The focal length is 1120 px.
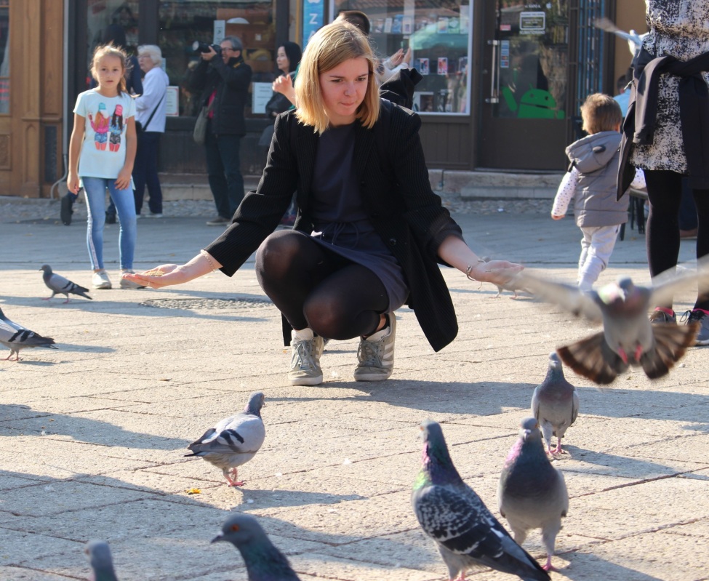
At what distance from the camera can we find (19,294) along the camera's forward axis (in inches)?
336

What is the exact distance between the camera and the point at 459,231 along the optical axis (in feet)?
16.3

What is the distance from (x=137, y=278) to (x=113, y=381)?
103cm

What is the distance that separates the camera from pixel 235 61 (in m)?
12.6

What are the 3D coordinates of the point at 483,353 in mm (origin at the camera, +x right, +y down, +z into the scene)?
(699, 337, 6031)

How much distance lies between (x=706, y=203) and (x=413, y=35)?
370 inches

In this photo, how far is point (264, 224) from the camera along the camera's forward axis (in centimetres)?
529

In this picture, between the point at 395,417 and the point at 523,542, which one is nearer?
the point at 523,542

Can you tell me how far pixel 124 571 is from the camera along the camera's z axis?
2910mm

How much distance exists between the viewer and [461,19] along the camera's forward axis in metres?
14.6

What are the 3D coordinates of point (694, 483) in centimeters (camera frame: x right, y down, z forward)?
(110, 63, 361)

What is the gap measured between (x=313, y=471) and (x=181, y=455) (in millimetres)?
535

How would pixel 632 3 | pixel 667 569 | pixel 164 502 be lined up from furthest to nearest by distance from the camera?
pixel 632 3
pixel 164 502
pixel 667 569

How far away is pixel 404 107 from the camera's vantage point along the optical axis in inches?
229

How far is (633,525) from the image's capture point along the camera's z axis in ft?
10.6

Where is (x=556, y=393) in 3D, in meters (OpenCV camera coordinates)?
(0.71, 0.36, 3.93)

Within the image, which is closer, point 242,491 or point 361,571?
point 361,571

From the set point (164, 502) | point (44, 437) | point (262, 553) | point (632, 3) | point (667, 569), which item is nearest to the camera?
point (262, 553)

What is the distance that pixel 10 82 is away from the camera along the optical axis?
15.5 m

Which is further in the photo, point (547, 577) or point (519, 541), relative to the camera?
point (519, 541)

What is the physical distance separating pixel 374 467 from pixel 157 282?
1.30m

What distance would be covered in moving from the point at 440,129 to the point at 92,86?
186 inches

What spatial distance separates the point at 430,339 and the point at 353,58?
1.33 m
